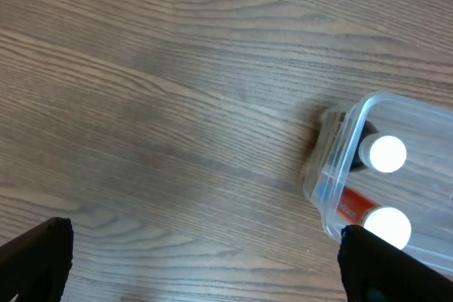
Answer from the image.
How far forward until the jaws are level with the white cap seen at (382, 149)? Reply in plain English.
That'd be 15 centimeters.

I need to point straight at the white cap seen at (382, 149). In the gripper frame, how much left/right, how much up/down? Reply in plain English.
It's 14 centimeters to the right and 6 centimeters down.

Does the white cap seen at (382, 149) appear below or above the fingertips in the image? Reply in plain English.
The white cap seen at (382, 149) appears above the fingertips in the image.

